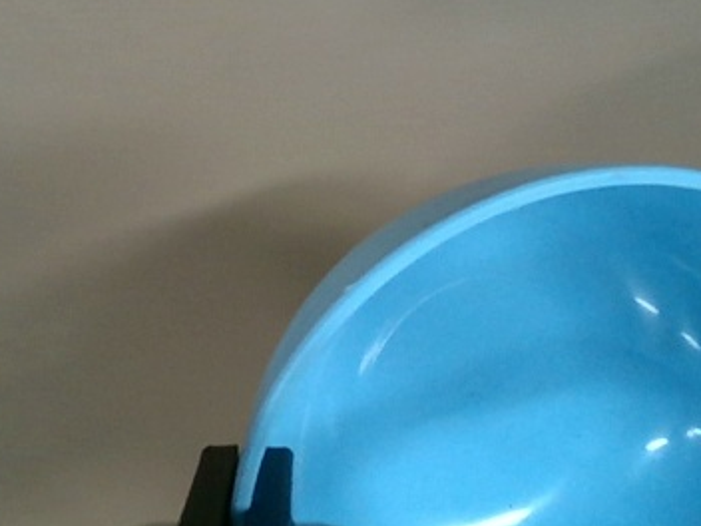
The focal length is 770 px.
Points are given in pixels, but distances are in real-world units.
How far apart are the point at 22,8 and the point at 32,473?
155 millimetres

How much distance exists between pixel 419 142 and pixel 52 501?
0.177 metres

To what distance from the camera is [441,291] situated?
174 millimetres

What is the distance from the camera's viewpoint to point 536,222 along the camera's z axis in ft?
0.546

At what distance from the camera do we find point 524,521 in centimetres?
19.5

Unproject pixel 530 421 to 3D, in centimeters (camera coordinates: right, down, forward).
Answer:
(4.2, 3.7, 18.8)

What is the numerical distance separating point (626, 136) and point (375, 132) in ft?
0.299

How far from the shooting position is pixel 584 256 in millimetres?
171

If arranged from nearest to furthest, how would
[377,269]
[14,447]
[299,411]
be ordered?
[377,269], [299,411], [14,447]

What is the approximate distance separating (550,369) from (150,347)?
13.6 centimetres

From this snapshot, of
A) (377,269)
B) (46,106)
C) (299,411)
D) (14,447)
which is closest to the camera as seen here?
(377,269)

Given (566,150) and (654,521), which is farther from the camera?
(566,150)

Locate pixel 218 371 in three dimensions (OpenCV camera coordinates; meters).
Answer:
(-0.046, 0.037, 0.268)

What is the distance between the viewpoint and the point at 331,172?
256 millimetres

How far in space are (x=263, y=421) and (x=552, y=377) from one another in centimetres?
7.9

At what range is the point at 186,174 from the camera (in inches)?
9.66

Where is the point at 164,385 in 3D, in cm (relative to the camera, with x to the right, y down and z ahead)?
(-6.4, 4.2, 26.5)

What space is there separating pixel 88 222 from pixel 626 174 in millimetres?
169

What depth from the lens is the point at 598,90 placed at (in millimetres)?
269

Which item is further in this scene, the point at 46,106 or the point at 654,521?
the point at 46,106

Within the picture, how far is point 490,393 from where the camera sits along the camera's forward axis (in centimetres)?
18.4

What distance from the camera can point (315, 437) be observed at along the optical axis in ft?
0.573
